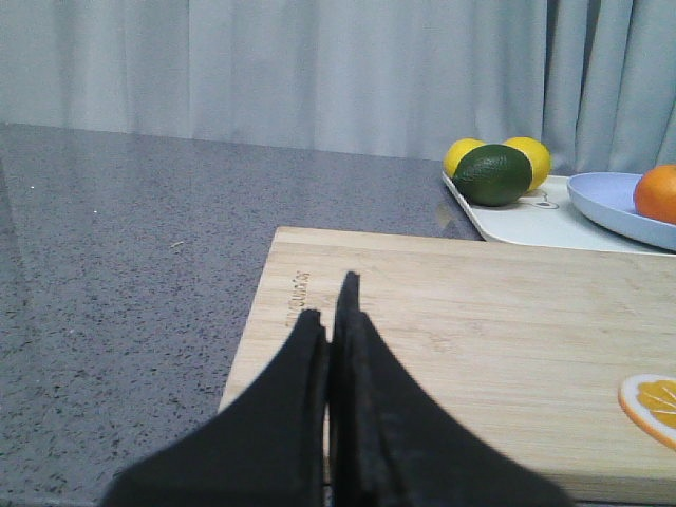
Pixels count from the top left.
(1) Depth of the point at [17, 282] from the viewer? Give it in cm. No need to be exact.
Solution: 34 cm
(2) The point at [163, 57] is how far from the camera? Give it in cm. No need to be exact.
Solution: 73 cm
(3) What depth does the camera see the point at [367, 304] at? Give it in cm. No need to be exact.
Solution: 31 cm
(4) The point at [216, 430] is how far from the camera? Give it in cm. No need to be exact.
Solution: 6 cm
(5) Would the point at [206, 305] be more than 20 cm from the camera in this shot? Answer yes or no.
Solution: Yes
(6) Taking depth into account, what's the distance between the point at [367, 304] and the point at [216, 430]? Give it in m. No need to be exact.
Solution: 0.25 m
